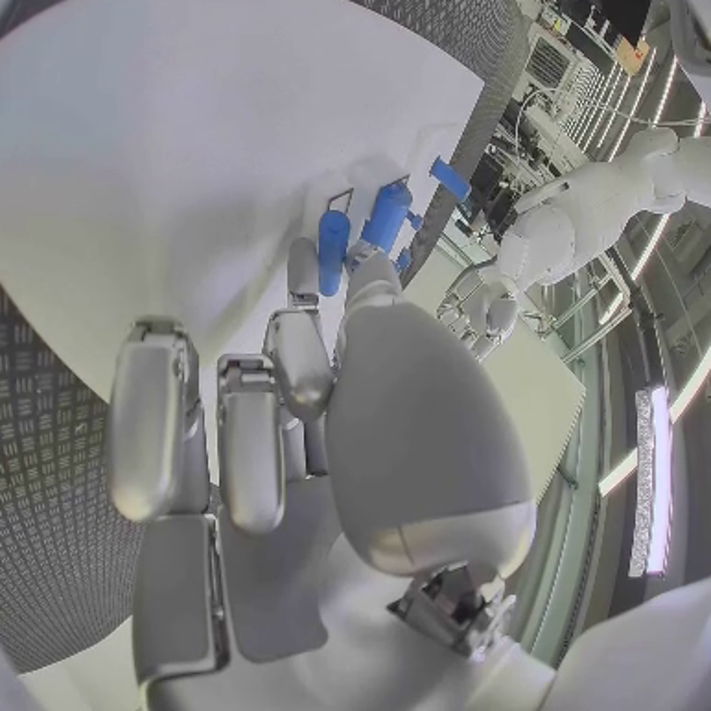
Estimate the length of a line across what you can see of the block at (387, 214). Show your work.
True size ≈ 1.9 cm
Opposite edges: (373, 208), (404, 221)
Size in the image = √((404 − 373)² + (221 − 208)²) = 34 px
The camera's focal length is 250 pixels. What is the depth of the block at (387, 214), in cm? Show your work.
Distance = focal length × true size / size in the image = 250 × 1.9 / 34 = 14.0 cm
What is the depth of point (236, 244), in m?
0.09
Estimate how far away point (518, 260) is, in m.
0.30
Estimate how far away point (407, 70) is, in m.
0.11
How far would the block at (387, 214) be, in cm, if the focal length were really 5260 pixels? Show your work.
Distance = focal length × true size / size in the image = 5260 × 1.9 / 34 = 293.9 cm
